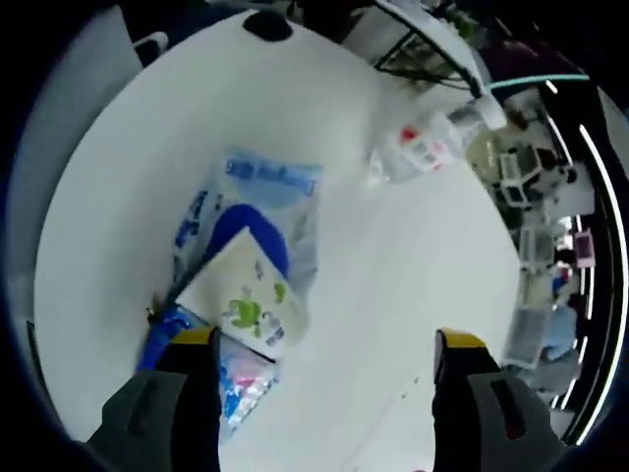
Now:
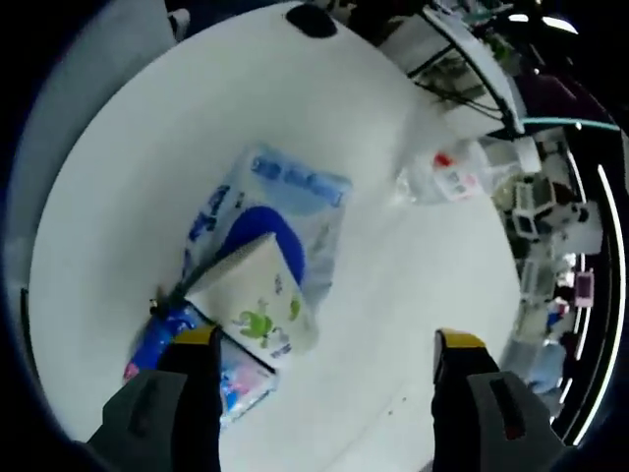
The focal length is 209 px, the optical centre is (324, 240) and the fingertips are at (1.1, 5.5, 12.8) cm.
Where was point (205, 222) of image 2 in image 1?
[189, 227]
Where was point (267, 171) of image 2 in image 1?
[240, 171]
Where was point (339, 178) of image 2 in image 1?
[310, 167]
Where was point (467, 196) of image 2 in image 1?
[438, 164]
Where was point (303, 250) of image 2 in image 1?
[284, 241]
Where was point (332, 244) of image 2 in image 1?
[312, 231]
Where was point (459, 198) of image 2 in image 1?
[431, 168]
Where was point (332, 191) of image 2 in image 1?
[304, 180]
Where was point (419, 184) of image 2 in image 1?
[391, 163]
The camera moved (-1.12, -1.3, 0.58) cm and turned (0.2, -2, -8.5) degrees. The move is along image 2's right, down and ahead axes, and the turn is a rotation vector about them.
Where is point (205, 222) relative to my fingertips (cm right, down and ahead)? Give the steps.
Match in image 1: (189, 227)
Lens distortion: too large to triangulate
Depth by eye ≈ 15.7 cm
Right of the camera ≈ -10.1 cm
Down from the camera ≈ -1.5 cm
From the fingertips = (right, down, depth) - fingertips = (-10.1, -1.5, 15.7) - (1.1, 5.5, 12.8) = (-11.2, -7.0, 2.9) cm
Between the fingers? no
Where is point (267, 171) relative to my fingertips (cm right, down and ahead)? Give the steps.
Match in image 1: (240, 171)
Lens distortion: small
Corrected for the turn = (240, 171) rotated by (-0.2, 2, 8.5) degrees = (259, 162)
Shift in y = 162 - 171 = -9 px, too small to triangulate
Depth by eye ≈ 17.8 cm
Right of the camera ≈ -5.2 cm
Down from the camera ≈ -6.3 cm
From the fingertips = (right, down, depth) - fingertips = (-5.2, -6.3, 17.8) - (1.1, 5.5, 12.8) = (-6.3, -11.8, 5.0) cm
Between the fingers? no
